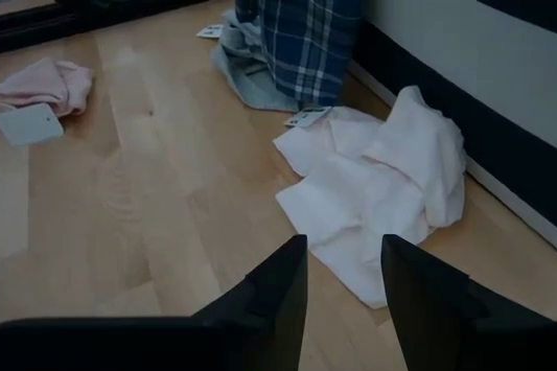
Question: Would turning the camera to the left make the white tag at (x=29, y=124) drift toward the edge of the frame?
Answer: no

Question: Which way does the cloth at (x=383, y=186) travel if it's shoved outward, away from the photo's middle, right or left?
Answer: right

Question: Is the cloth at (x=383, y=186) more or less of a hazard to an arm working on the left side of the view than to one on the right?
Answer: less

